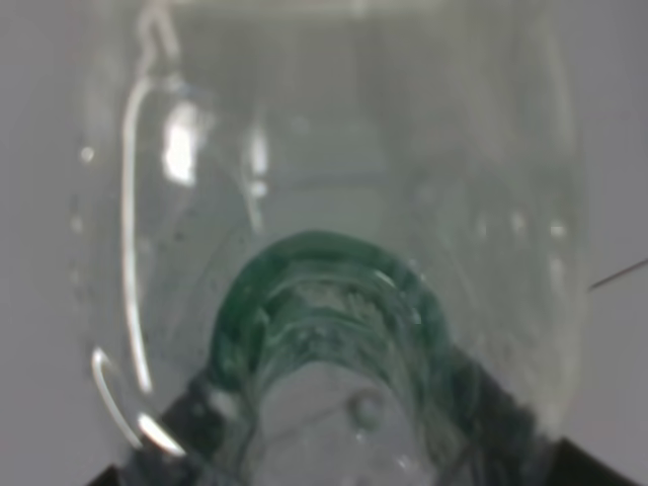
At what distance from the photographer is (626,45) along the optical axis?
0.391m

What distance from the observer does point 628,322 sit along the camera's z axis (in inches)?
18.53

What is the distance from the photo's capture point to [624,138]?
410 millimetres

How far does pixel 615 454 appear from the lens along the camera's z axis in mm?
513

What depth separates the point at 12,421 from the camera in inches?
13.89

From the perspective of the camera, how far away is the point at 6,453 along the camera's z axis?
0.356 meters

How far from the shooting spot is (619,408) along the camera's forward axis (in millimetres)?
506
